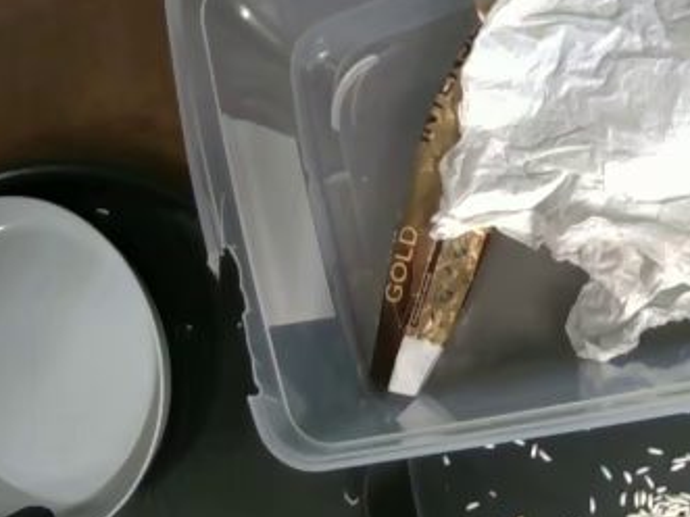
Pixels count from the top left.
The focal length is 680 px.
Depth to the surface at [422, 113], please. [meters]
0.316 meters
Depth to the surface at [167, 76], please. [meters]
0.368 meters
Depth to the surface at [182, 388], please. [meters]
0.354 meters
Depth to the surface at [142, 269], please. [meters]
0.362 meters
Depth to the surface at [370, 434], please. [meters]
0.225 meters
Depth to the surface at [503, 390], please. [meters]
0.283 meters
